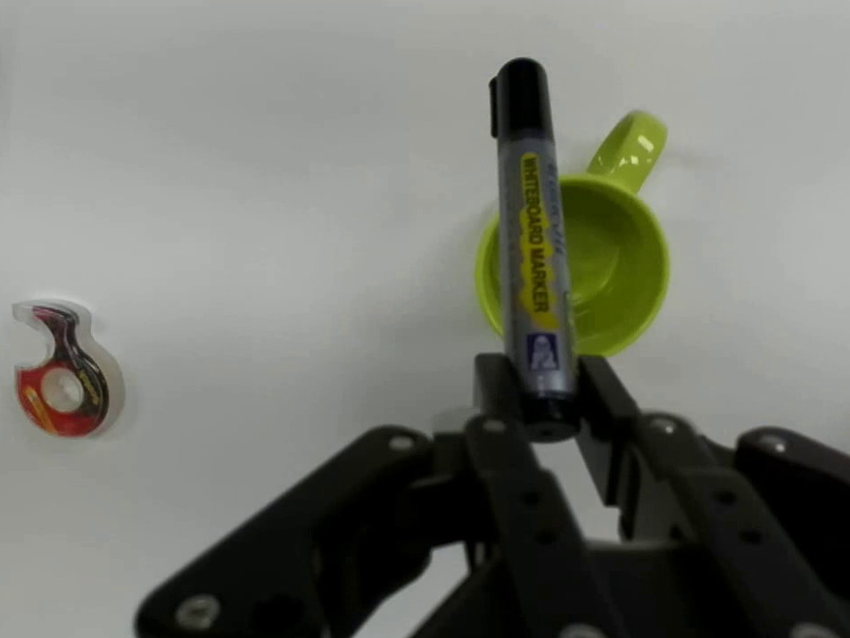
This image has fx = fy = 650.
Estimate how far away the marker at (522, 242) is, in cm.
18.0
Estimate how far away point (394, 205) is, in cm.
38.8
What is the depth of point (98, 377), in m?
0.417
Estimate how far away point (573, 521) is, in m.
0.093
